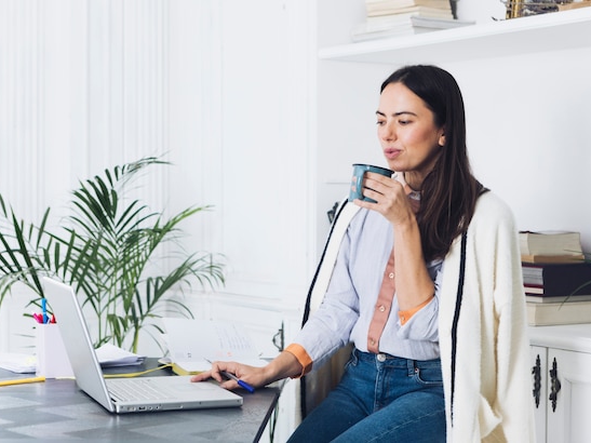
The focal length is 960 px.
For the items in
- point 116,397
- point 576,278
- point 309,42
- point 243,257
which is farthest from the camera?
point 243,257

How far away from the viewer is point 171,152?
4.25 m

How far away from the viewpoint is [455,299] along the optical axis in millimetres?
2216

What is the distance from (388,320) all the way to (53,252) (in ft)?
6.80

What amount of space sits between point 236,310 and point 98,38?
1.29 meters

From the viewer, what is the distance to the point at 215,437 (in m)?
1.69

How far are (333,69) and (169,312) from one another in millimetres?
1540

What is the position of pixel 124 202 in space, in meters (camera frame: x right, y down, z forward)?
(-0.73, -0.08, 4.10)

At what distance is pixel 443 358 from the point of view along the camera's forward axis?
218 centimetres

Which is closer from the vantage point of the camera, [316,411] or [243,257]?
[316,411]

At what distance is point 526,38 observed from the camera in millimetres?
2855

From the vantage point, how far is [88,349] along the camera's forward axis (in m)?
1.91

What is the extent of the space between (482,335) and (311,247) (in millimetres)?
1162

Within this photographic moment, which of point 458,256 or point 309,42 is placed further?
point 309,42

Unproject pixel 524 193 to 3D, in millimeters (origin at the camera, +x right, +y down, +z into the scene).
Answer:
(751, -90, 3136)

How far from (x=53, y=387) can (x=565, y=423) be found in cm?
135

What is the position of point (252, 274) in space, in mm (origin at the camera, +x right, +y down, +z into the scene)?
(-181, 224, 4007)

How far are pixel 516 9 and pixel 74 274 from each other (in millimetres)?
1804

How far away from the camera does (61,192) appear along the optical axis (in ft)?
12.9

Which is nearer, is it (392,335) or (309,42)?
(392,335)

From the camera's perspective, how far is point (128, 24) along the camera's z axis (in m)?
4.11

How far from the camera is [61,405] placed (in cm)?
194

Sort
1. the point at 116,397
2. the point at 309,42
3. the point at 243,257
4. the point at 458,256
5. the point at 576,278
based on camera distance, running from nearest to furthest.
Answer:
the point at 116,397 < the point at 458,256 < the point at 576,278 < the point at 309,42 < the point at 243,257
